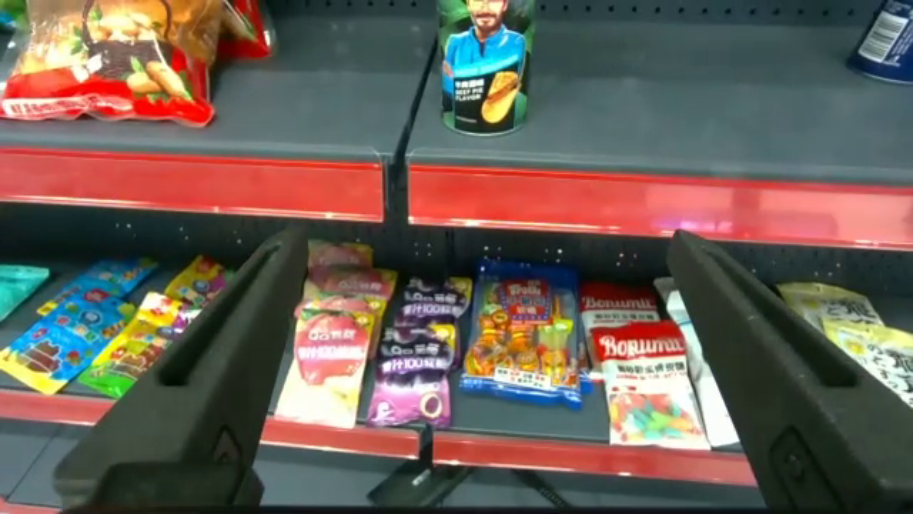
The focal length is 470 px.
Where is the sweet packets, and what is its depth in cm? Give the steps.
Location: (521, 336)
Edges: (471, 322), (578, 338)
Span in pixels = sqrt((578 - 471)^2 + (338 - 322)^2) = 108 px
Actual span ≈ 15.5 cm
Depth = focal length * actual span / span in pixels = 470 * 15.5 / 108 = 67.5 cm
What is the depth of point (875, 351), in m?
0.672
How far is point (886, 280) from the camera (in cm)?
75.9
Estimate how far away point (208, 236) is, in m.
0.824
